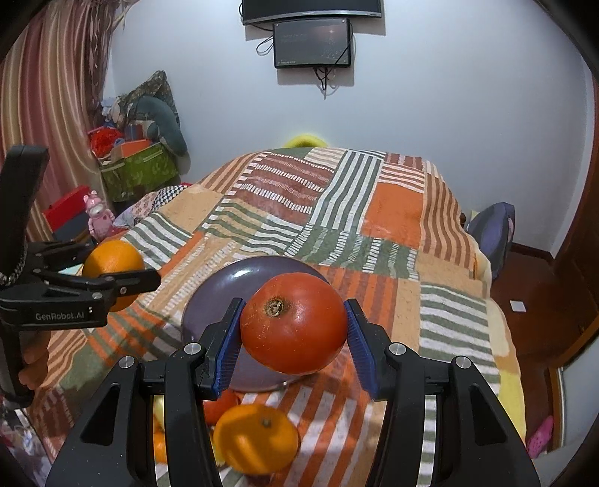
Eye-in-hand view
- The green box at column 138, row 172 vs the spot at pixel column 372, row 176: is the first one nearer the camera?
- no
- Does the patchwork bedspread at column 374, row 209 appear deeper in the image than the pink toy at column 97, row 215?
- no
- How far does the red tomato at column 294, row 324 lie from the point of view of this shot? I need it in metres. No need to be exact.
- About 0.09 metres.
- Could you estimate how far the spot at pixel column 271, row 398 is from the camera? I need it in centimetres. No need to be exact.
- About 19 centimetres from the camera.
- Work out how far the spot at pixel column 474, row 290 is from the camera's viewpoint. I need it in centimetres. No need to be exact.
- It's 27 centimetres away.
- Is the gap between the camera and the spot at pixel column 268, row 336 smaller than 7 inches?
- yes
